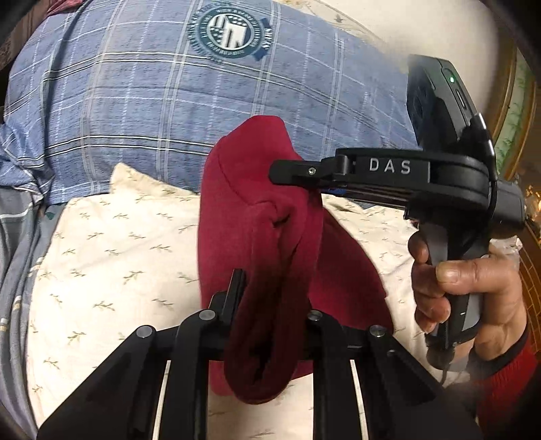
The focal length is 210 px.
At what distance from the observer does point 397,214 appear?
19.71 inches

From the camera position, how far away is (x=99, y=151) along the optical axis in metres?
0.253

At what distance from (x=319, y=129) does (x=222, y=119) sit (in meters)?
0.189

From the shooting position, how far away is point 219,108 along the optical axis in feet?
1.008

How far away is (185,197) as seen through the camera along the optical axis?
1.061 feet

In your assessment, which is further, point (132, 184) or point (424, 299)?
point (132, 184)

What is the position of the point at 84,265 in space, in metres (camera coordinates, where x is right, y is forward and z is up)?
(-0.207, 0.176, -0.053)

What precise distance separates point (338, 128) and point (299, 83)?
0.415 feet

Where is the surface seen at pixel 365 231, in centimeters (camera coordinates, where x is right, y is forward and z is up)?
(22.2, 40.2, -2.2)

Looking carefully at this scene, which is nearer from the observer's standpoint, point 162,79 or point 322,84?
point 162,79

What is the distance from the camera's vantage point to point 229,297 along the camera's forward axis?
92 millimetres

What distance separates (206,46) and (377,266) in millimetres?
489

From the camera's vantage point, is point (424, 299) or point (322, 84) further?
point (322, 84)

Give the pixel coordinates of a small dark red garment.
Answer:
[260, 243]

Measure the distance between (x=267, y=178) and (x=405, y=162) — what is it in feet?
0.311

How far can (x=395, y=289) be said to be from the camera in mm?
282

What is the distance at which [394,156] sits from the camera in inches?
3.05

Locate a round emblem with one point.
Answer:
(229, 32)

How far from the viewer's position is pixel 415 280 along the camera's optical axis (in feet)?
0.350
